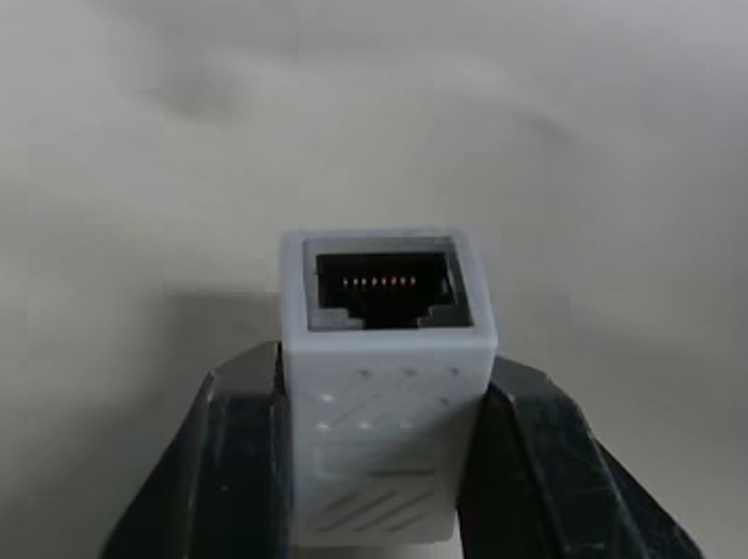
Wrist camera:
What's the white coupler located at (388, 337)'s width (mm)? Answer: 20 mm
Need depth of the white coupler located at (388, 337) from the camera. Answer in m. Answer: 0.081 m
